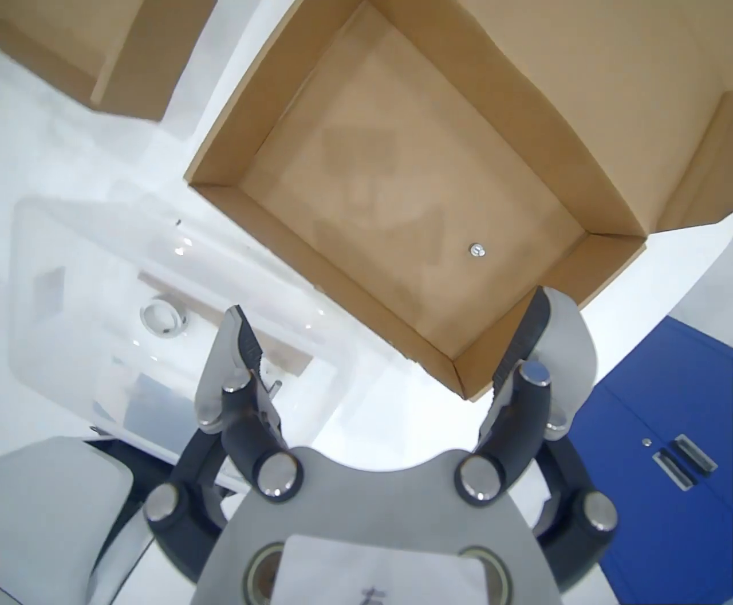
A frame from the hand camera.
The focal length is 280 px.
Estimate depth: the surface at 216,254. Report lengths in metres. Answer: 0.287 metres, roughly.
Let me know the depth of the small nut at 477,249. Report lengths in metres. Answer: 0.283 metres or so.
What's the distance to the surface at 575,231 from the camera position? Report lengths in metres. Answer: It's about 0.281 metres away.
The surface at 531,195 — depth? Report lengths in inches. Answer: I'd say 10.6 inches.
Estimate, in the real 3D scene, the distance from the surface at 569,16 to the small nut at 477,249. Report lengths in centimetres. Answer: That's roughly 18.9 centimetres.
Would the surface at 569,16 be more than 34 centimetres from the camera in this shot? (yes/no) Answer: no
